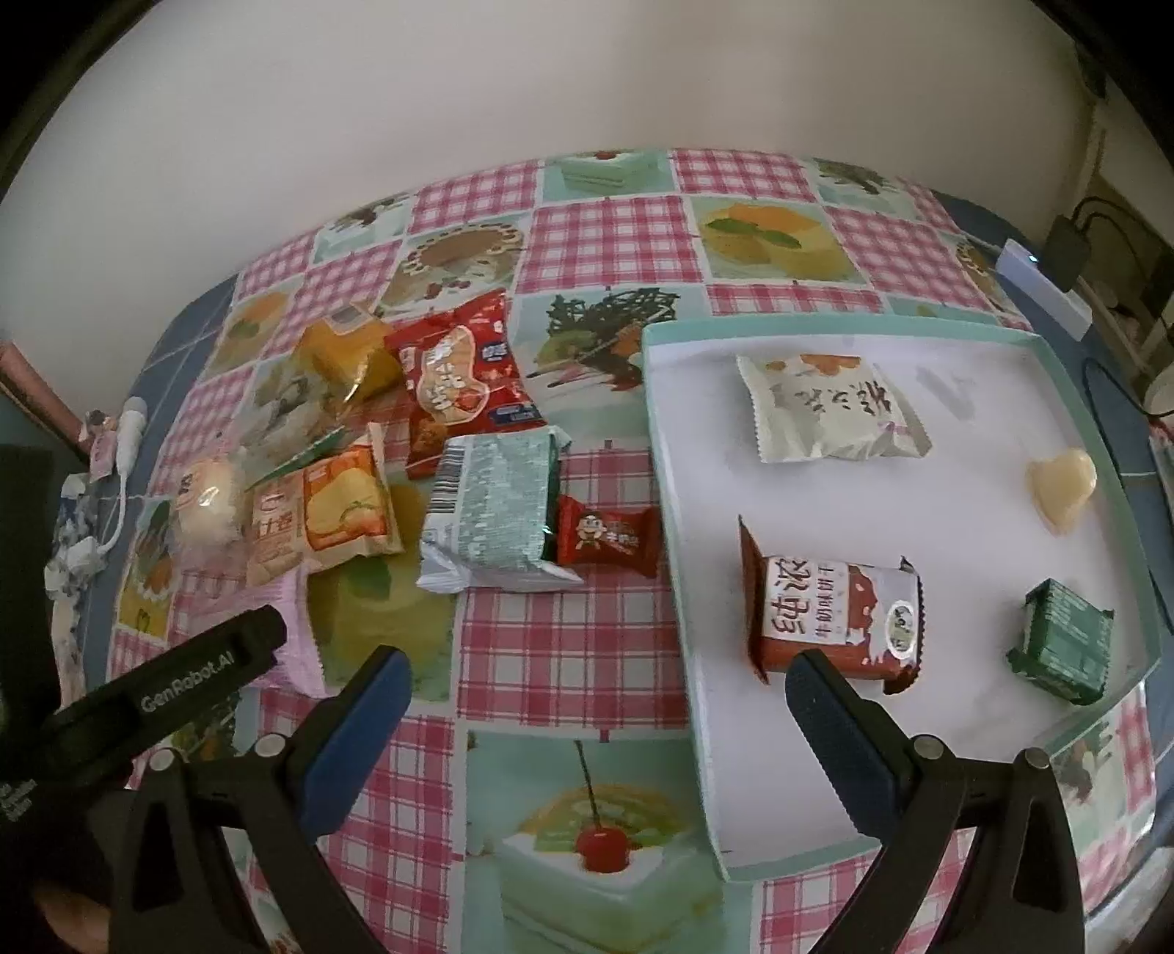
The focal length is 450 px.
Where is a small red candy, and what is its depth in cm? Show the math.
Location: (606, 540)
Edge pixels: (605, 565), (612, 507)
Apparent size = √((612 - 605)² + (565 - 507)²) = 58 px
True size ≈ 2.3 cm
Depth = focal length · true size / apparent size = 450 · 2.3 / 58 = 17.8 cm
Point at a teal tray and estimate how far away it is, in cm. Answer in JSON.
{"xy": [881, 331], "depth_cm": 19.5}
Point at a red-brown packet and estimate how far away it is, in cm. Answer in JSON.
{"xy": [837, 610], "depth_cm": 13.6}
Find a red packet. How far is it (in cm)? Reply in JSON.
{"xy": [459, 375], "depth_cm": 20.0}
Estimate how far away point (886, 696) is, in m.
0.142
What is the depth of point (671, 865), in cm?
12.9
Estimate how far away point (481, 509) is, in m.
0.172
